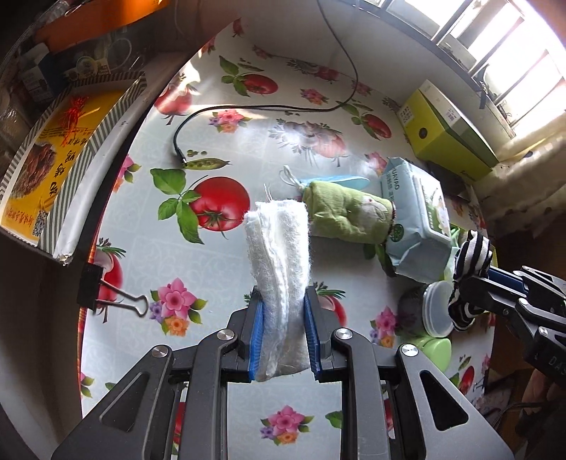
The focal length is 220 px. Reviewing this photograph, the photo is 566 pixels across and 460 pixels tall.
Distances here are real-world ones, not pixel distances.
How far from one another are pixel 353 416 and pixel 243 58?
0.501m

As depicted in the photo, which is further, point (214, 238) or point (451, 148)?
point (451, 148)

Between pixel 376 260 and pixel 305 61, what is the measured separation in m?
0.454

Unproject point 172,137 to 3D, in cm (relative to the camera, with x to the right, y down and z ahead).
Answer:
(-14.4, -13.1, 23.9)

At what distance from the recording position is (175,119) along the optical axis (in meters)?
0.243

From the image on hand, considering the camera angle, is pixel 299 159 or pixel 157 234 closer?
pixel 157 234

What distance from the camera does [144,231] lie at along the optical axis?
20.1 cm

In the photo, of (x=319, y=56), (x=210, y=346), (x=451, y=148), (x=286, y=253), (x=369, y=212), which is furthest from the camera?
(x=319, y=56)

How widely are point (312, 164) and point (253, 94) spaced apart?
0.553 feet

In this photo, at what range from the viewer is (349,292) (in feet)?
0.782

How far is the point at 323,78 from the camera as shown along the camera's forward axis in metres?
0.387

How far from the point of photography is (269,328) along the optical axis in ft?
0.345

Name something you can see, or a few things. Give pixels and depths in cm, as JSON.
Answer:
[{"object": "folded white towel", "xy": [277, 254], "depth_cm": 10.8}]

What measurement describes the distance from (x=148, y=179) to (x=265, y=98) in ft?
0.752

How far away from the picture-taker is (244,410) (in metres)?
0.169

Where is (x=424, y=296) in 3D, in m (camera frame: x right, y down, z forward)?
(0.167, 0.069, 0.208)

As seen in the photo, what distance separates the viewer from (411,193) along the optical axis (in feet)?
0.796

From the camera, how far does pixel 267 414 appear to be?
173mm
